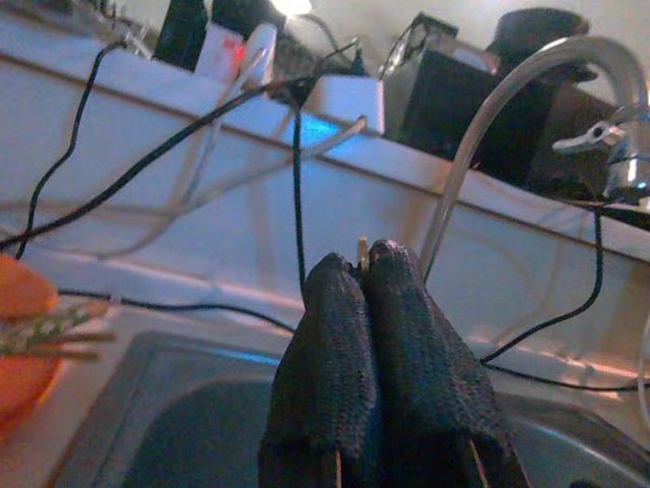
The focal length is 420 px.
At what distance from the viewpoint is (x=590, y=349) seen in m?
0.565

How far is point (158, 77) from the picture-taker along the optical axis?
35.4 centimetres

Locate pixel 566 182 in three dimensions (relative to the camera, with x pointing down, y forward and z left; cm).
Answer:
(-7.7, 50.8, -29.7)

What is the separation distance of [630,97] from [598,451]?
352mm

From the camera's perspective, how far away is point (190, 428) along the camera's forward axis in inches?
11.49

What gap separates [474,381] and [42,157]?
0.403 metres

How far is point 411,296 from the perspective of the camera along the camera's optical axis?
0.241 ft

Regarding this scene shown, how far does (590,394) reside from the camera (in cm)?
53.7

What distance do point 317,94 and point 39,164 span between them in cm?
25.0

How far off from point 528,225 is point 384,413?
485 mm

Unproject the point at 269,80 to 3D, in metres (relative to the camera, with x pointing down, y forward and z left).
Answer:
(-0.156, 0.391, 0.056)

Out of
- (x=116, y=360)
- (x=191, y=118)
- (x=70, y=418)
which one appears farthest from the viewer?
(x=191, y=118)

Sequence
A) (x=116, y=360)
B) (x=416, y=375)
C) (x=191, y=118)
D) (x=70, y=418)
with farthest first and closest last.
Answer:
(x=191, y=118), (x=116, y=360), (x=70, y=418), (x=416, y=375)

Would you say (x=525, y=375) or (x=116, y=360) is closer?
(x=116, y=360)

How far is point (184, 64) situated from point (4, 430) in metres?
0.343

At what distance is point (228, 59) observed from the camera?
0.405 m

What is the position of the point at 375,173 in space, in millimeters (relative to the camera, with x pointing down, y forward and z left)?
(-72, 418, -48)

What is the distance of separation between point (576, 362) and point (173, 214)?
549 millimetres

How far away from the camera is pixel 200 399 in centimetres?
30.9

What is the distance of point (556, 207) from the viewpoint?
47.0 cm

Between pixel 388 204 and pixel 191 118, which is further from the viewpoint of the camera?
pixel 388 204

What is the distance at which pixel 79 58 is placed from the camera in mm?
336

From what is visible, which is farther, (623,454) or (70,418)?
(623,454)
